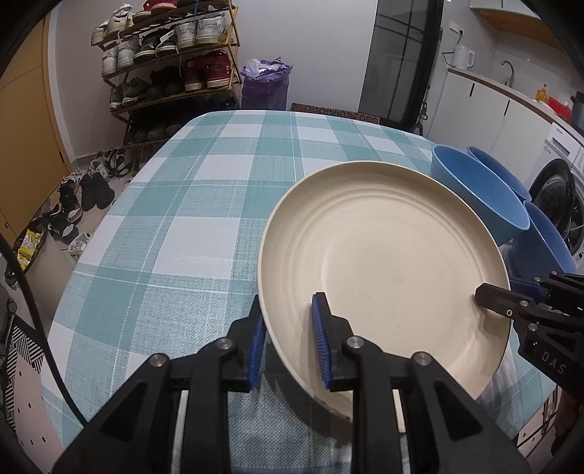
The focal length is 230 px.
**How far do you reckon pixel (391,331) is from the cream plate @ (383,255)?**
5.7cm

**From pixel (254,421), how far is the purple bag @ (264,84)?**
90.7cm

**I'd like the distance from the camera to the purple bag @ (264,84).**
67.9cm

**Is pixel (338,252) located more distant from the camera compared to pixel (391,331)?**
Yes

**Camera-to-cream plate @ (383,255) range?**
15.5cm

**Pick the nearer of pixel (372,204) and pixel (254,421).**
Pixel (254,421)

**Pixel (318,368) closer than 6.1cm to the lens?**
No

**Give me the range from the camera to pixel (121,203).**
23.5cm

